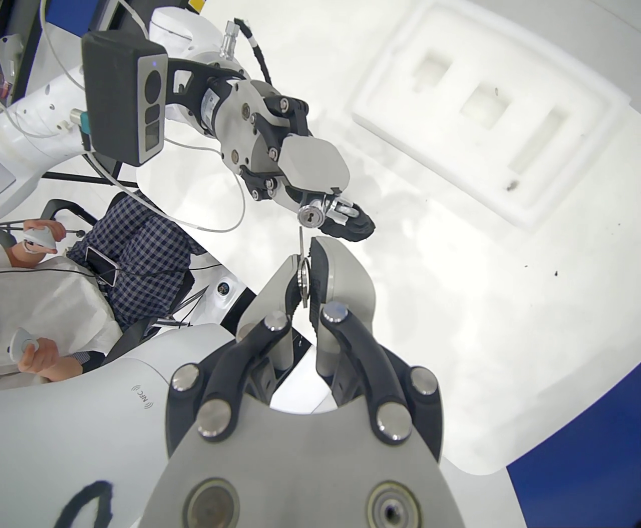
- When you look at this picture and think about how far things are from the camera, which would you say is nearer, point 131,395 or the keyhole at 310,216?
- The keyhole at 310,216
- Is it the case that point 511,378 is closer to the camera than point 66,410? True or false?
- False
- Which one's further back, point 118,20 or point 515,244?
- Point 118,20
- Point 450,219 is how far from the camera?
- 371mm
- What's the z-distance of point 270,438 from the camera?
- 54mm
- how far is it the keyhole at 310,216 to point 515,244
- 359mm
- Give an estimate of the distance between point 511,378 and point 450,219.
- 281mm
